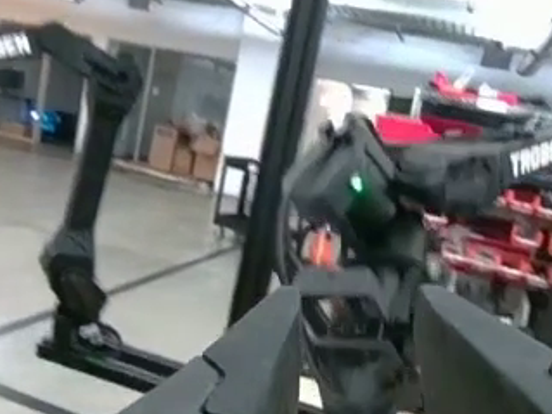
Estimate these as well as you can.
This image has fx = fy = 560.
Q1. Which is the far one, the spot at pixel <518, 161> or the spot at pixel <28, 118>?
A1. spot at pixel <28, 118>

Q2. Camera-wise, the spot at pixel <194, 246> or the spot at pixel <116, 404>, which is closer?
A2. spot at pixel <116, 404>

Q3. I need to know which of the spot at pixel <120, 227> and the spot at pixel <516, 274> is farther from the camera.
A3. spot at pixel <120, 227>

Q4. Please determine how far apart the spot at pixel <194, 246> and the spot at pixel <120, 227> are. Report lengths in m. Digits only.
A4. 0.71

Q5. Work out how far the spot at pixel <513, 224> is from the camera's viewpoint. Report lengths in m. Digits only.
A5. 2.19

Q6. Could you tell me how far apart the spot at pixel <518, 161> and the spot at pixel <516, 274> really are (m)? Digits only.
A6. 1.79

